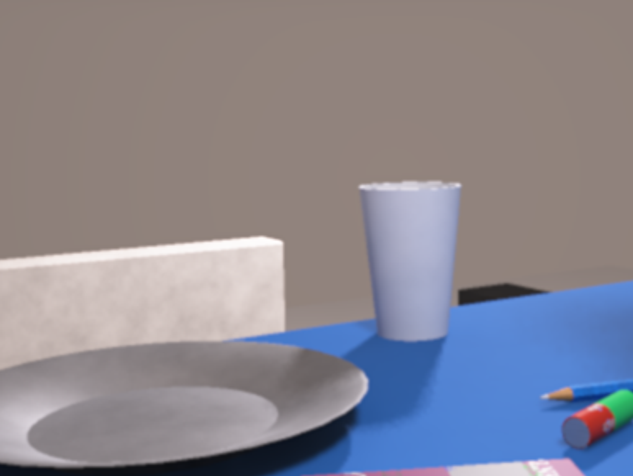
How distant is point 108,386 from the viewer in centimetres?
51.9

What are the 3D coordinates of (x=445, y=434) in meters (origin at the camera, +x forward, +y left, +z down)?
(0.439, -0.059, 0.090)

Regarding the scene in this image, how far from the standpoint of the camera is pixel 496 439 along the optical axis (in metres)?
0.429

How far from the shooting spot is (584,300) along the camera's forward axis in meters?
0.739

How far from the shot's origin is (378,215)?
24.25 inches

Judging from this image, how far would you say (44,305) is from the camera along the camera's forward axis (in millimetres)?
1829

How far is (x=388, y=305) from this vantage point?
0.626 meters

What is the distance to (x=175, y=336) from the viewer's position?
6.404ft

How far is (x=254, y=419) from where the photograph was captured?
1.510 ft
